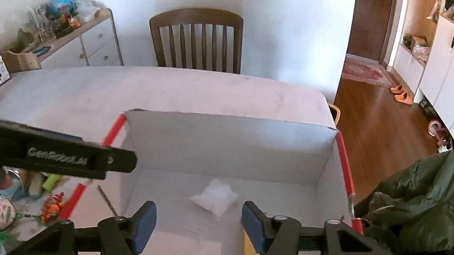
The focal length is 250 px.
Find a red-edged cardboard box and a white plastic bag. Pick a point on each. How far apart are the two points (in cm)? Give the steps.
Red-edged cardboard box: pixel (228, 165), depth ≈ 34.2 cm
White plastic bag: pixel (215, 196), depth ≈ 31.3 cm
Difference in the image plane ≈ 4.3 cm
Depth difference = 34.2 - 31.3 = 2.9 cm
Straight-line distance = sqrt(difference in the image plane^2 + depth difference^2) = sqrt(4.3^2 + 2.9^2) = 5.2 cm
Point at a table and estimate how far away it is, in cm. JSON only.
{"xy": [78, 93], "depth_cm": 58.5}
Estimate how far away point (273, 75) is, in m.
1.261
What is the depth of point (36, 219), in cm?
31.8
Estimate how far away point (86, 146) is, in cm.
13.4
